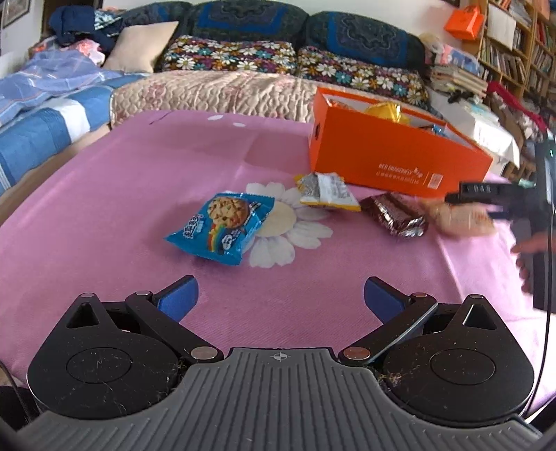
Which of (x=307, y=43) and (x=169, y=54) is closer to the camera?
(x=169, y=54)

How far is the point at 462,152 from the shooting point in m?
0.307

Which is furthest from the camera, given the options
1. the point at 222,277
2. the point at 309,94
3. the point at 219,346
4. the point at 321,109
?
the point at 309,94

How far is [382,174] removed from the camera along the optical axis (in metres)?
0.343

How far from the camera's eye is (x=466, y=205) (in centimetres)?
26.9

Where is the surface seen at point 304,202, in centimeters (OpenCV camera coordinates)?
(2.2, -1.7, 28.1)

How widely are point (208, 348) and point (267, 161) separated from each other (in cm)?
34.1

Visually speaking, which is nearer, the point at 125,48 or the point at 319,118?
the point at 319,118

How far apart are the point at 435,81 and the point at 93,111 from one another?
1.753 m

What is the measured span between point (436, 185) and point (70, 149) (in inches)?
40.40

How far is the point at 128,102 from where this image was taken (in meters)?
0.797

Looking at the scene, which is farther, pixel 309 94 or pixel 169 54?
pixel 169 54

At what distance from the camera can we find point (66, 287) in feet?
0.537

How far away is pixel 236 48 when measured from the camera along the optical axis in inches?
45.53

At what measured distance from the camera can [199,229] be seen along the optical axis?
0.220 m

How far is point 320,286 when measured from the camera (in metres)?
0.215

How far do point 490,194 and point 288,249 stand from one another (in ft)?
0.814

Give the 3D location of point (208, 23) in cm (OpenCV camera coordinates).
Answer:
(-45.0, -117.0, 118.2)

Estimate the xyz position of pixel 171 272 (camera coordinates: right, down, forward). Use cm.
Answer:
(-9.5, 4.6, 20.2)

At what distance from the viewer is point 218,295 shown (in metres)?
0.194

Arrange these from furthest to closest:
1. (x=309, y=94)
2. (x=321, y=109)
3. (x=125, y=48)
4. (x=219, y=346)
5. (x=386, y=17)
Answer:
1. (x=386, y=17)
2. (x=125, y=48)
3. (x=309, y=94)
4. (x=321, y=109)
5. (x=219, y=346)

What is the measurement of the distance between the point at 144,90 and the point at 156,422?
41.54 inches

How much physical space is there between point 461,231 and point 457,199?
1.69 inches
